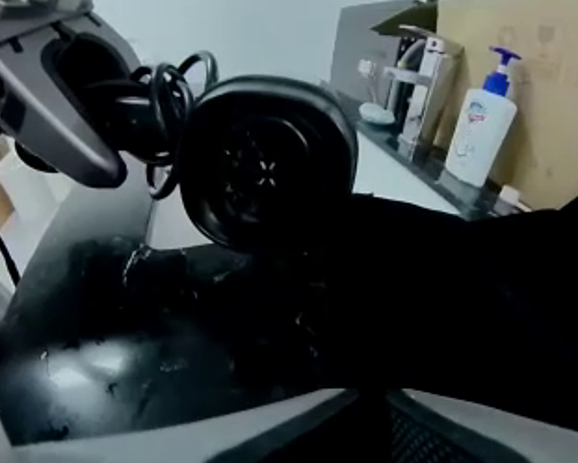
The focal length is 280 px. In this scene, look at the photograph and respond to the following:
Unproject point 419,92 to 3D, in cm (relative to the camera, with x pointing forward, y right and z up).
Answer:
(37.2, 18.4, 21.7)

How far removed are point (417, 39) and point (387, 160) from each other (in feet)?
1.691

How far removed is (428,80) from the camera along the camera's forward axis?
0.348 metres

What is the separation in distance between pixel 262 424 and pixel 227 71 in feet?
8.134

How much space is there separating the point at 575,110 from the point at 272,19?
2360 mm

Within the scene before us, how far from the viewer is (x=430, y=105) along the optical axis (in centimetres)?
37.3

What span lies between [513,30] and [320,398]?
0.413m

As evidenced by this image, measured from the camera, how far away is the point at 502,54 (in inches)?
9.04

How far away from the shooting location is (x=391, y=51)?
699 mm

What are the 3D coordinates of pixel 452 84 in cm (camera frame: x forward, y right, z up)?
(35.7, 23.5, 23.5)

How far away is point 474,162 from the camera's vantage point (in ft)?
0.947

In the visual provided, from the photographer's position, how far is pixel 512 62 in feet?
0.792

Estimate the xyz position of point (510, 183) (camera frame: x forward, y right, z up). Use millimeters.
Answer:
(288, 281, 70)

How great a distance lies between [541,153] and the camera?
232mm

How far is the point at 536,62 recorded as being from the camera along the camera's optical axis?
0.208 meters

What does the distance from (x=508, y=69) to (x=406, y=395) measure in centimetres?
36.1

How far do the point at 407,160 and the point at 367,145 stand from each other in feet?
0.358

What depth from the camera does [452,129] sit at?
37.9 cm
